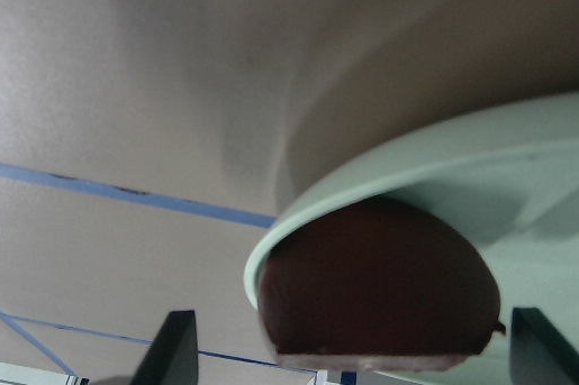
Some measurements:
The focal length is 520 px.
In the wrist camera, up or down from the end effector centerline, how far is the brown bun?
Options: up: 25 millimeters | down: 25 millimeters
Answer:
up: 25 millimeters
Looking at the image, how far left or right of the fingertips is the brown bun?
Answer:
Right: 4 millimeters
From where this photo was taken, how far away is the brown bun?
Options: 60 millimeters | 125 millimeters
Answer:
125 millimeters
